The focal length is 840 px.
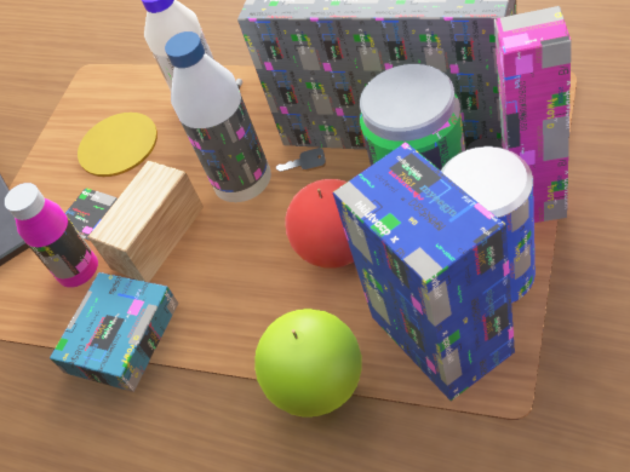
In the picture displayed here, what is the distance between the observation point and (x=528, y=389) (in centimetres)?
62.0

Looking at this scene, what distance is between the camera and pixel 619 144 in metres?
0.741

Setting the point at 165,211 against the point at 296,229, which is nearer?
the point at 296,229

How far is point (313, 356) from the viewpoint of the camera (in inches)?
23.38

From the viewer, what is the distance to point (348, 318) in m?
0.691

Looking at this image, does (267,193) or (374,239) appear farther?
(267,193)

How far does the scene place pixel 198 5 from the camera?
1.006 m

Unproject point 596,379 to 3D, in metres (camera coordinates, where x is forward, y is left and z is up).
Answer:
(0.616, -0.205, -0.105)

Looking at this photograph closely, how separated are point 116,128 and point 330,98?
0.265 meters

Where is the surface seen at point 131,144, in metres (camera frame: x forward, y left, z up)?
(0.873, 0.192, 0.096)

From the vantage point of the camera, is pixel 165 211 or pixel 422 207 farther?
pixel 165 211

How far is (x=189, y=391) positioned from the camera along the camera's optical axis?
0.685 metres

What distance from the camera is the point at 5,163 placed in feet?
2.986

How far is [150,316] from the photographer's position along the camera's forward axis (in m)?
0.701

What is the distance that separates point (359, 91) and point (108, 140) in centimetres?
29.8

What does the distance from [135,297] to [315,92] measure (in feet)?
0.792

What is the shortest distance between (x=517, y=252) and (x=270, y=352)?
194mm
